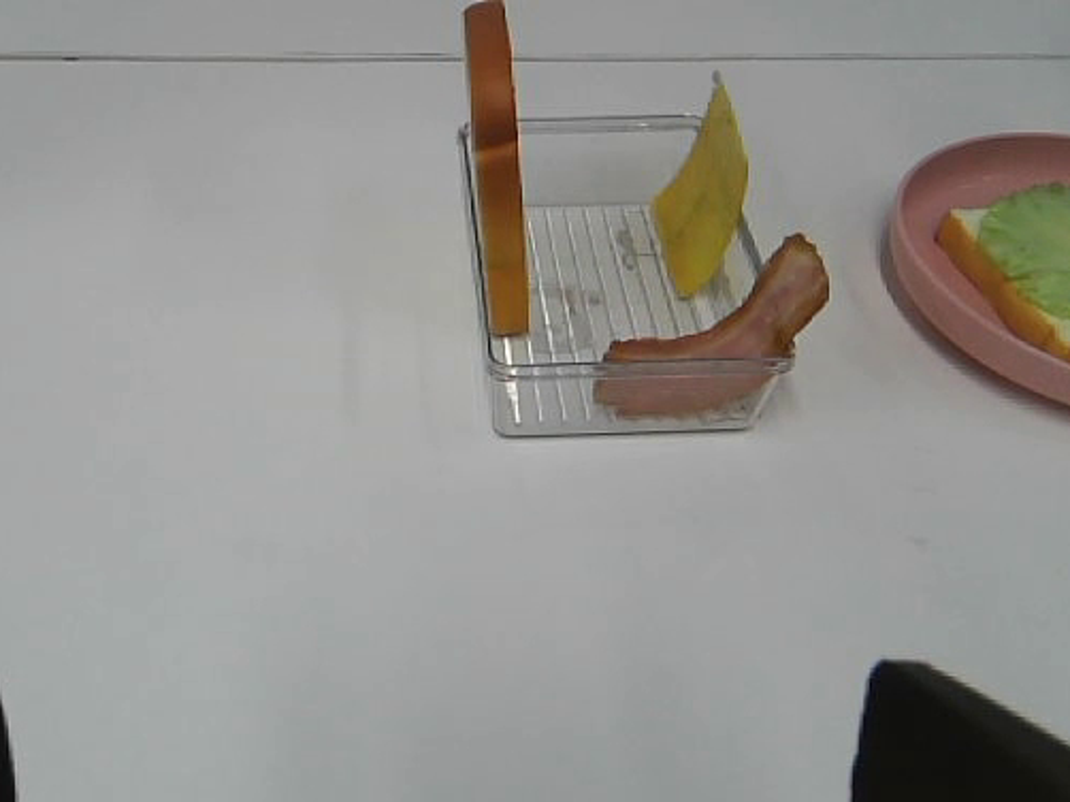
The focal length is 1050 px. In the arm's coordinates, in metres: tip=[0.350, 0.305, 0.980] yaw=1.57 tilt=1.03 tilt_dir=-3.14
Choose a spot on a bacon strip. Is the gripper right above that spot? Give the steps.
Bacon strip: at (789, 293)
Where the gripper would land: below the image
Error right in the image ≈ 0.156 m
Error up in the image ≈ 0.286 m
Image right, in the arm's axes = (cos(yaw), sin(yaw)) = (cos(1.57), sin(1.57)) = (0.001, 1.000)
Image up, in the arm's axes = (-sin(yaw), cos(yaw)) = (-1.000, 0.001)
Move = error right × image right + error up × image up = 0.156 × (0.001, 1.000) + 0.286 × (-1.000, 0.001) = (-0.286, 0.156) m
Target = tip + move = (0.350, 0.305) + (-0.286, 0.156) = (0.064, 0.461) m
Length of the move = √((-0.286)² + 0.156²) = 0.326 m
Lined up (within 0.02 m)? 0.326 ≥ 0.02, so no
